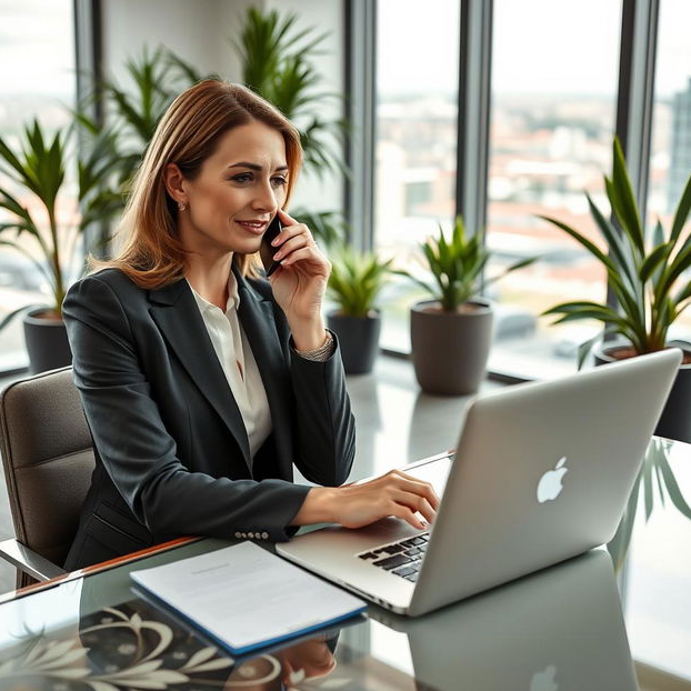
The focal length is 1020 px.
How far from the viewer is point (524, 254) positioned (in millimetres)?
5398

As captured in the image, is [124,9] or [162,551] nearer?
[162,551]

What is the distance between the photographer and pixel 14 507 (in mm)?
1823

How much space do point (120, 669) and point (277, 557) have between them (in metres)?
0.35

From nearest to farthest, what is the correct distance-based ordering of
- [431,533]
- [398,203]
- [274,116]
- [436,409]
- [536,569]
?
1. [431,533]
2. [536,569]
3. [274,116]
4. [436,409]
5. [398,203]

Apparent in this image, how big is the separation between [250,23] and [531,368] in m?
2.38

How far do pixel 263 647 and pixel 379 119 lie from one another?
5164mm

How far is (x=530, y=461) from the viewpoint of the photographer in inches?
48.9

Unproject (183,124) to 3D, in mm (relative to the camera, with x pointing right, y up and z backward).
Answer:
(-298, 407, -1886)

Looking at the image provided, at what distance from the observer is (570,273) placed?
5.26 metres

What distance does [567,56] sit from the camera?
504 centimetres

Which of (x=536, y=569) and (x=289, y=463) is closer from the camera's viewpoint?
(x=536, y=569)

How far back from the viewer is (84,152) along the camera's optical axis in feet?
18.2

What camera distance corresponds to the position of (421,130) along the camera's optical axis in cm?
582

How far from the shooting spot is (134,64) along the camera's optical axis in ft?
18.1

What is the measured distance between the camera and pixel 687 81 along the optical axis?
4596 mm

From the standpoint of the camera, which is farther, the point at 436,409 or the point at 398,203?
the point at 398,203

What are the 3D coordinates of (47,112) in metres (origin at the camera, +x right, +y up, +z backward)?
(-1.61, 1.26, -5.53)

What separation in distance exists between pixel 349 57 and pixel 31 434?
4.68 m

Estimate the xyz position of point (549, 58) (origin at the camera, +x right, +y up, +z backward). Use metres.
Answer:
(1.02, 1.44, -5.12)

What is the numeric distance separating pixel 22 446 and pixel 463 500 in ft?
3.01

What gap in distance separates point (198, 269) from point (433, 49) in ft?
13.3

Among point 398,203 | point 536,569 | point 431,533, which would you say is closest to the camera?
point 431,533
